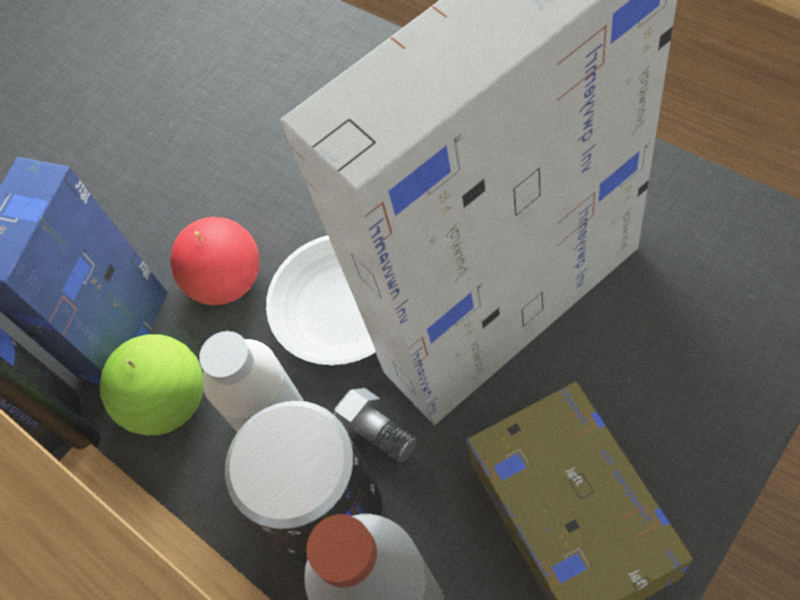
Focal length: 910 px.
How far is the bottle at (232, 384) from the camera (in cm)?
56.0
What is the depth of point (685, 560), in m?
0.506
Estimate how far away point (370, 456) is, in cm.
62.2
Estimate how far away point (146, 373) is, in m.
0.606
